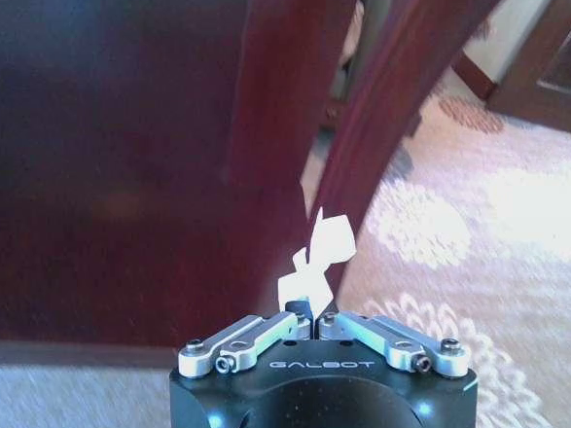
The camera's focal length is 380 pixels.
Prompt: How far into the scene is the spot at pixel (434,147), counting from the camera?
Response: 1385 mm

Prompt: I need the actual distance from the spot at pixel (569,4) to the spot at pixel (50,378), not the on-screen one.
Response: 1984 mm

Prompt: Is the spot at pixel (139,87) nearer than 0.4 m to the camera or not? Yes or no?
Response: no

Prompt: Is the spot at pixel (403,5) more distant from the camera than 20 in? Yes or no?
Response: no

